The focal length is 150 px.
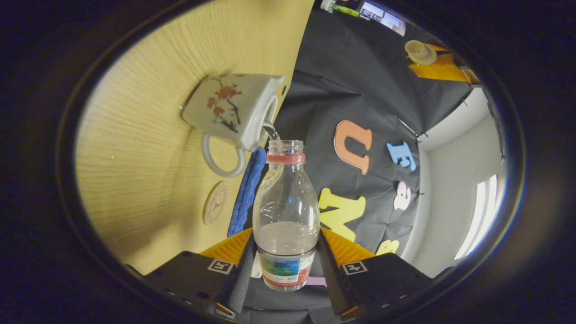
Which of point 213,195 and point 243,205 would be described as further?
point 243,205

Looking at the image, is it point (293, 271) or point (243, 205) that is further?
point (243, 205)

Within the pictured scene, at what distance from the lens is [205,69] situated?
77mm

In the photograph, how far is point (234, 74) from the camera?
8.3 cm

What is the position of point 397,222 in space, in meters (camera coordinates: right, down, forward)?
(0.875, 0.527, 0.844)

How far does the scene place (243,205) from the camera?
1.384ft

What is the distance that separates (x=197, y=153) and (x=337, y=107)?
1.001 meters

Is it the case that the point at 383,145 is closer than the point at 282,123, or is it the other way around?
the point at 282,123

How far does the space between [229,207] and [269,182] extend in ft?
1.037

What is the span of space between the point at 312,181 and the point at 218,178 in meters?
0.570

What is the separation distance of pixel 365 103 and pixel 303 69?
0.613 m

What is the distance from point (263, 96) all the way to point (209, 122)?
0.041m

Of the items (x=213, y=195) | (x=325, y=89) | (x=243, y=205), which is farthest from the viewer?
(x=325, y=89)

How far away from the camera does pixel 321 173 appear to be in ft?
2.521

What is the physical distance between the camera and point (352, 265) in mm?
62

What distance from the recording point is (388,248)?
77.3 centimetres

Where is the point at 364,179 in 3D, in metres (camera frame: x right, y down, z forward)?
(0.485, 0.105, 0.841)

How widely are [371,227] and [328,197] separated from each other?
1.394 ft

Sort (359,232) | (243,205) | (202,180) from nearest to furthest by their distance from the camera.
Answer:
(202,180), (243,205), (359,232)

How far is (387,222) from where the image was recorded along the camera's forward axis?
81.3cm

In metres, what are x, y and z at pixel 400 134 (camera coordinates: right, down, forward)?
(1.109, -0.348, 1.105)

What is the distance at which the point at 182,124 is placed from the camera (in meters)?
0.088

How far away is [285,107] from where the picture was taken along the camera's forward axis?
0.823m
